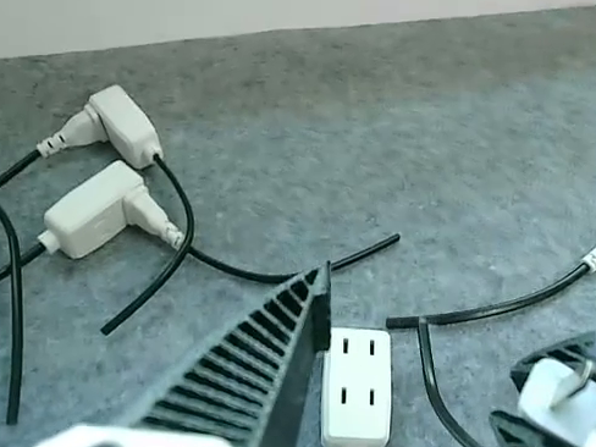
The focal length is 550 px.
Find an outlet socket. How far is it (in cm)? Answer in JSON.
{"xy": [356, 381], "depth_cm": 25.3}
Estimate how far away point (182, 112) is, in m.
0.378
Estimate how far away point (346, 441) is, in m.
0.241
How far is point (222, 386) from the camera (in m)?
0.088
